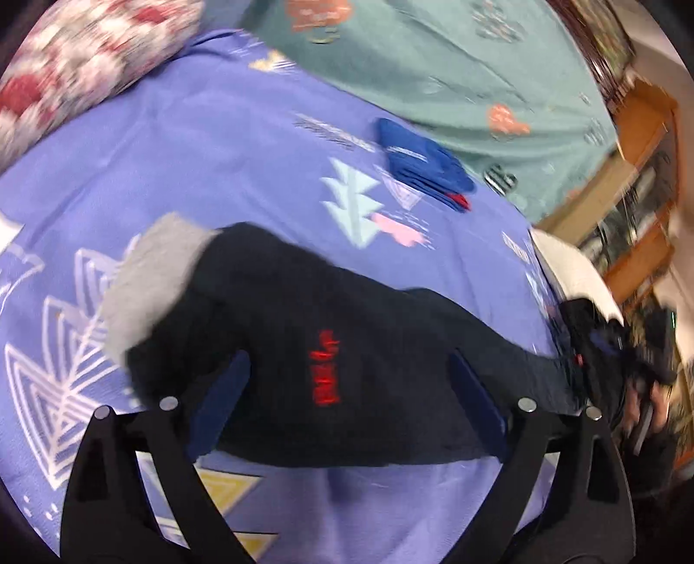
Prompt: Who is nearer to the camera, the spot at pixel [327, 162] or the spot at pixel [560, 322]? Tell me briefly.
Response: That's the spot at pixel [327, 162].

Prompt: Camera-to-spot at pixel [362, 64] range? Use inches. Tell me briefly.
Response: The spot at pixel [362, 64] sits about 18.9 inches away.

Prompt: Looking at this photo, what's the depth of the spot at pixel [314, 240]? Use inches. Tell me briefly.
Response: Its depth is about 10.5 inches.

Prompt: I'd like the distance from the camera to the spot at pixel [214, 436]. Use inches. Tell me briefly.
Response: Roughly 2.8 inches from the viewpoint.

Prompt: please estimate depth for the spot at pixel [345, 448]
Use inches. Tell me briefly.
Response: 5.2 inches from the camera.

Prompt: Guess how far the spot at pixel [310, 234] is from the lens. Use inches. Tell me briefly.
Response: 10.5 inches.

